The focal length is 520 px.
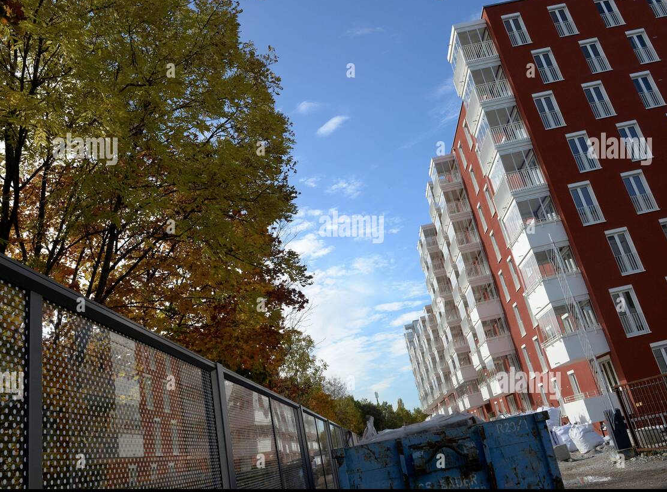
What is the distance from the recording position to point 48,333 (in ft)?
8.39

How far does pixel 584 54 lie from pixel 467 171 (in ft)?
42.6

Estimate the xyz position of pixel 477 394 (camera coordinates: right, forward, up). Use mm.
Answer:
(15003, 53050, -15467)

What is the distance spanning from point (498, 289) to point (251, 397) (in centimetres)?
3989

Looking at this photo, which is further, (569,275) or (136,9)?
(569,275)

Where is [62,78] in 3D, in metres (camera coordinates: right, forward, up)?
(-5.00, 9.75, 3.07)

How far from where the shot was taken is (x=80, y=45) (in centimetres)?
930

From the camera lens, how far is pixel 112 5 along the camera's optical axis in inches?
405

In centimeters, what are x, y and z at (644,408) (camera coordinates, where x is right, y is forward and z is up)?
(941, 1520, -492)

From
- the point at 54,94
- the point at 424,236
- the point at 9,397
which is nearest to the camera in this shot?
the point at 9,397

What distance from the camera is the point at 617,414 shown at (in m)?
16.1

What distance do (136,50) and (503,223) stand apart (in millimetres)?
29324

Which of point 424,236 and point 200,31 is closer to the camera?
point 200,31

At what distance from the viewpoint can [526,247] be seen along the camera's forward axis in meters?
31.0

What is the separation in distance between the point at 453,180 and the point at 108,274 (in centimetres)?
4127

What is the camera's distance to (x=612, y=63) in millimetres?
33588

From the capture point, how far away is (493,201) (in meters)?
37.8

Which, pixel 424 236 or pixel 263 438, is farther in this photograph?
pixel 424 236

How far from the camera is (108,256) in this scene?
11531mm

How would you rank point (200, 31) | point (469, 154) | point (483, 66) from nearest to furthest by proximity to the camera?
1. point (200, 31)
2. point (483, 66)
3. point (469, 154)

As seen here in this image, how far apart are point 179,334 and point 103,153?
5934mm

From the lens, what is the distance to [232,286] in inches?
505

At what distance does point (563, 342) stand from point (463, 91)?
64.6 ft
